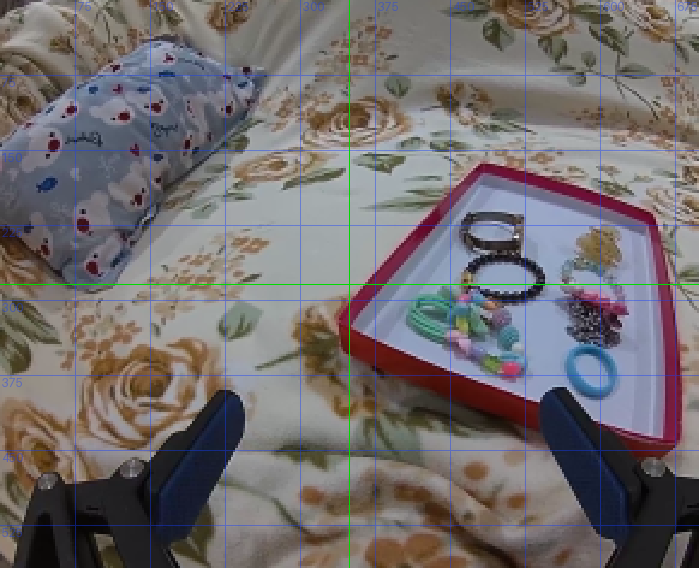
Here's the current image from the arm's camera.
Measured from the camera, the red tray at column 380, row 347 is 19.8 centimetres away.
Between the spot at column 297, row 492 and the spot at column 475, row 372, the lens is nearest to the spot at column 297, row 492.
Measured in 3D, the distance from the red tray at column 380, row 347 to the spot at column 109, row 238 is 41.4 centimetres.
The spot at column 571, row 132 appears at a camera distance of 48.9 centimetres.
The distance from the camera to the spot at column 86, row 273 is 37.9 centimetres.
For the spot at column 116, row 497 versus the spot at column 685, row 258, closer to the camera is the spot at column 116, row 497.
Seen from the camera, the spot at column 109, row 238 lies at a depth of 40.7 centimetres.
